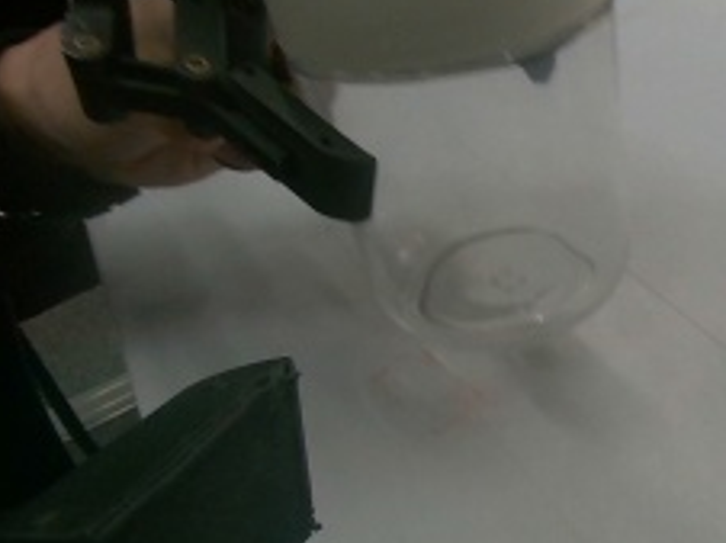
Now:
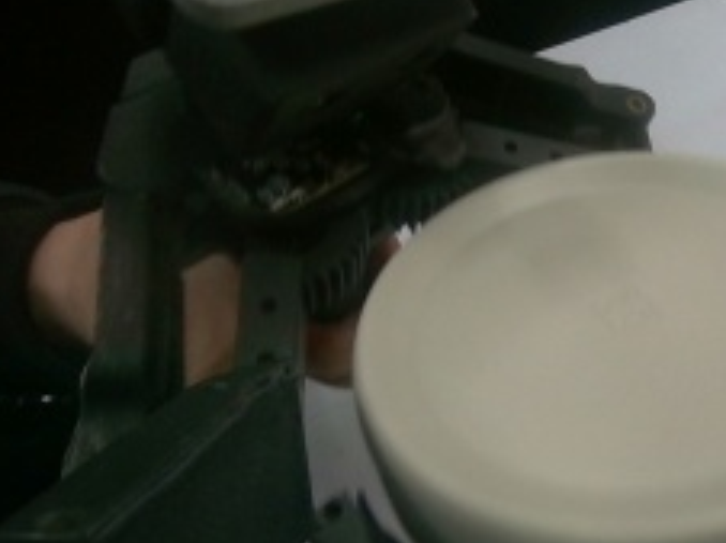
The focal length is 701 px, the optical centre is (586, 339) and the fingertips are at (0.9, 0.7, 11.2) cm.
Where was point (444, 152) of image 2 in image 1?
out of view
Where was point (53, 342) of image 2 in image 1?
[20, 134]
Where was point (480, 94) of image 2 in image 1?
out of view
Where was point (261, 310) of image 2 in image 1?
[192, 2]
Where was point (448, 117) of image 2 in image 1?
out of view
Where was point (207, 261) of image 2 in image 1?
out of view
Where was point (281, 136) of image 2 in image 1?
out of view
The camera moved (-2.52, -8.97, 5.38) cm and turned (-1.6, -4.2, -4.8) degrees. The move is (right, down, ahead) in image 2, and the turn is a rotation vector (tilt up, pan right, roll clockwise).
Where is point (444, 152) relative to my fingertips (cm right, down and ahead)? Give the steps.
In image 1: out of view, so can't triangulate
Depth by eye: about 14.1 cm
Right of the camera = (x - centre x) * depth / focal length = (444 - 586) * 14.1 / 701 = -2.9 cm
Down from the camera = (y - centre y) * depth / focal length = (152 - 339) * 14.1 / 701 = -3.8 cm
Offset = (right, down, depth) - fingertips = (-2.9, -3.8, 14.1) - (0.9, 0.7, 11.2) = (-3.8, -4.5, 2.9) cm
Between the fingers? no
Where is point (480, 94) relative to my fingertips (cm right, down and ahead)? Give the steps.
In image 1: out of view, so can't triangulate
Depth by eye: about 15.7 cm
Right of the camera = (x - centre x) * depth / focal length = (480 - 586) * 15.7 / 701 = -2.4 cm
Down from the camera = (y - centre y) * depth / focal length = (94 - 339) * 15.7 / 701 = -5.5 cm
Offset = (right, down, depth) - fingertips = (-2.4, -5.5, 15.7) - (0.9, 0.7, 11.2) = (-3.3, -6.2, 4.5) cm
Between the fingers? no
